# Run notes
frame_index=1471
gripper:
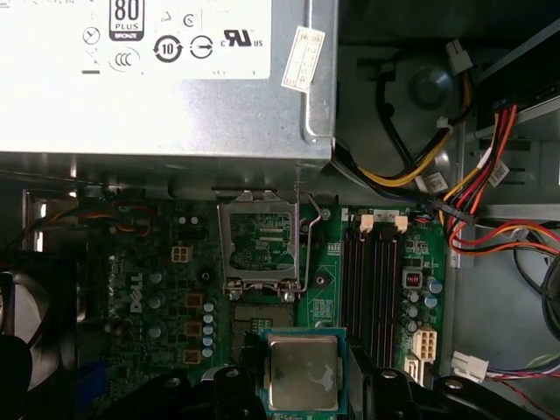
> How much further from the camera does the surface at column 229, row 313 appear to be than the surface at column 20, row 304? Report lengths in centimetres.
6.5
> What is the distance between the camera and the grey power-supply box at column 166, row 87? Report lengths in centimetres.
8.4
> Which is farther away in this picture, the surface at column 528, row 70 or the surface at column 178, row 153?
surface at column 528, row 70
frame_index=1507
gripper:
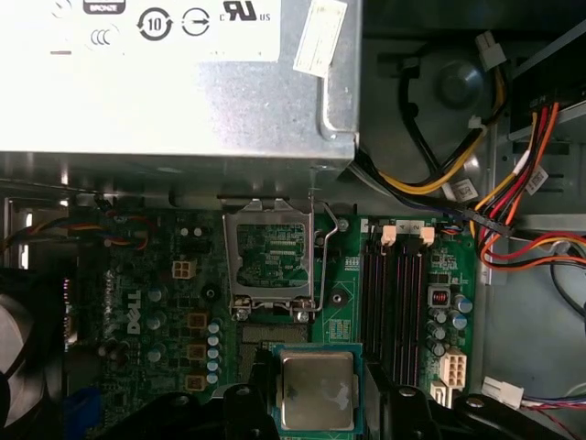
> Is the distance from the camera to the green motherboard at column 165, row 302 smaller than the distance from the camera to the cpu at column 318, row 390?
Nope
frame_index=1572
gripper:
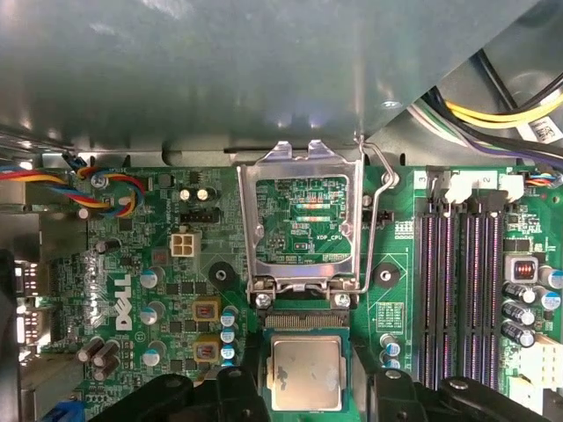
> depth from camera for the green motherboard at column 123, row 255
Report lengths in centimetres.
15.9
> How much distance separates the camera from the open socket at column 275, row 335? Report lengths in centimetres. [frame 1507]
21.2
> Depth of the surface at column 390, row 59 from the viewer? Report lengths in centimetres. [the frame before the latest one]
21.9
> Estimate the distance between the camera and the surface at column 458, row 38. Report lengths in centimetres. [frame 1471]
21.5
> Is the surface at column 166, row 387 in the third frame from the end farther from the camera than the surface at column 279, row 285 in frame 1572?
Nope
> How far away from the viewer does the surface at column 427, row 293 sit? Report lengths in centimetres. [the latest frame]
15.2
